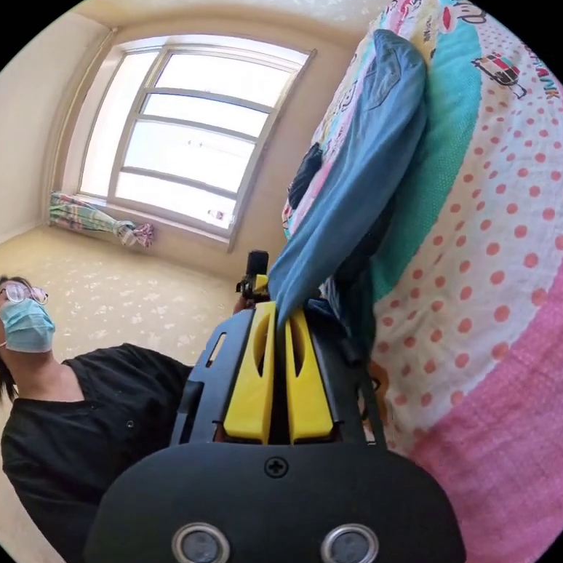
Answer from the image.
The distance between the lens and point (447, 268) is 0.4 ft.
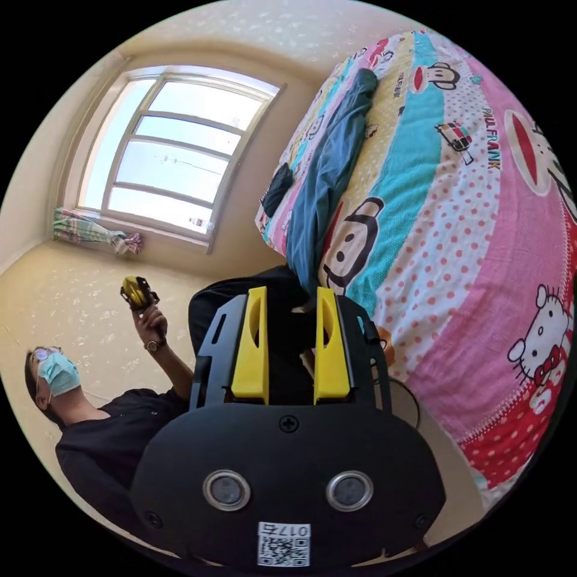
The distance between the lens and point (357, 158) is 0.9 ft.
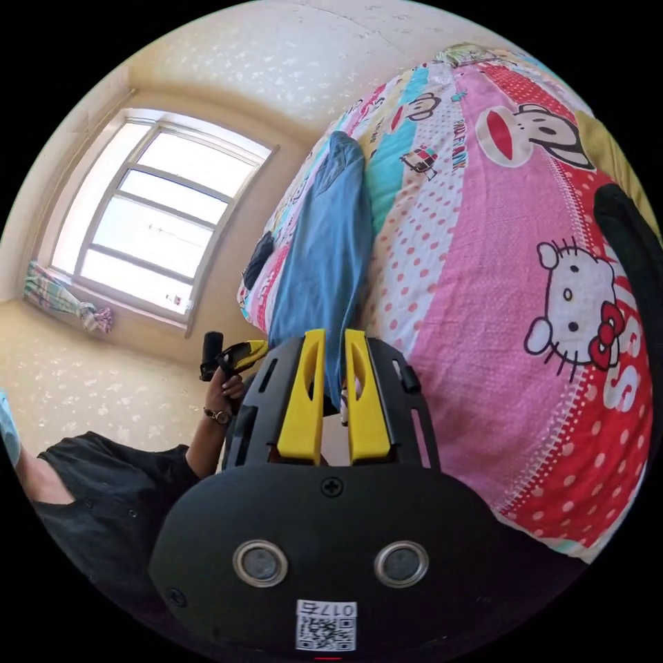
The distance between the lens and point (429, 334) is 0.4 ft.
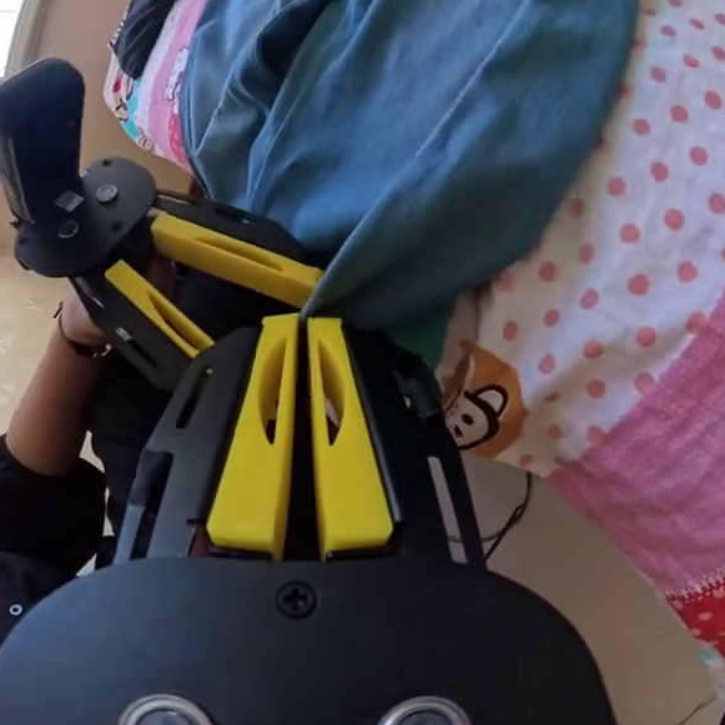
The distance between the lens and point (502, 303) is 0.5 ft.
